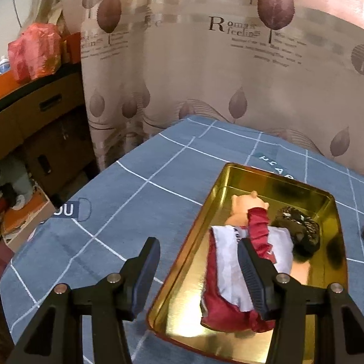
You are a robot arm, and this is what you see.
Guess how far the dark scrunchie at (296,227) is from the lens. [millimetres] No need to be exact. Don't use digits.

two hundred millimetres

does the gold tin tray at (337,224) sit closer to the lens than the curtain at (232,69) does
Write 1 for yes and 0 for no.

1

Estimate the real-world distance between the gold tin tray at (337,224) and the dark scrunchie at (296,227). [millimetres] No need to be exact. Don't use digits.

fifty-eight millimetres

Would you say the spot at (240,208) or the spot at (135,36) is farther from the camera?

the spot at (135,36)

From this vantage point, how far off is the spot at (110,272) in millimetres? No need to be exact. Don't use digits.

one hundred eighty-six millimetres

Quick one: depth of the spot at (78,229) in millimetres? No need to be exact. Don't use digits.

two hundred twenty-seven millimetres

